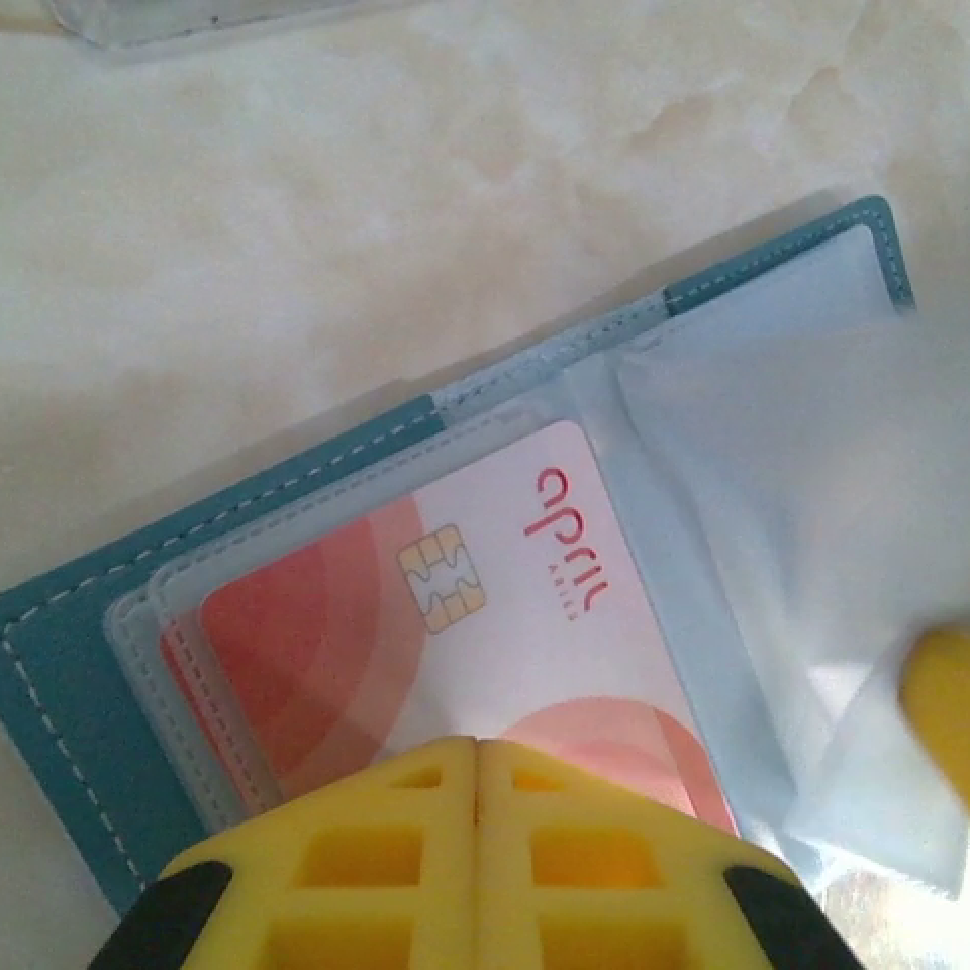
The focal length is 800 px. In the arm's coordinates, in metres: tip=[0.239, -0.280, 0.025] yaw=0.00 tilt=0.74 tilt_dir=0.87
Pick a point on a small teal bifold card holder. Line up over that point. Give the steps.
Small teal bifold card holder: at (35, 645)
Spot straight below the gripper: (429, 760)
Error right in the picture ≈ -0.047 m
Error up in the picture ≈ 0.017 m
Picture right, in the arm's axes = (cos(yaw), sin(yaw)) = (cos(0.00), sin(0.00)) = (1.000, 0.000)
Picture up, in the arm's axes = (-sin(yaw), cos(yaw)) = (0.000, 1.000)
Move = error right × picture right + error up × picture up = -0.047 × (1.000, 0.000) + 0.017 × (0.000, 1.000) = (-0.047, 0.017) m
New position = tip + move = (0.239, -0.280) + (-0.047, 0.017) = (0.192, -0.263) m
Distance to move = √((-0.047)² + 0.017²) = 0.050 m
Lined up before moving (within 0.02 m)? 0.050 ≥ 0.02, so no
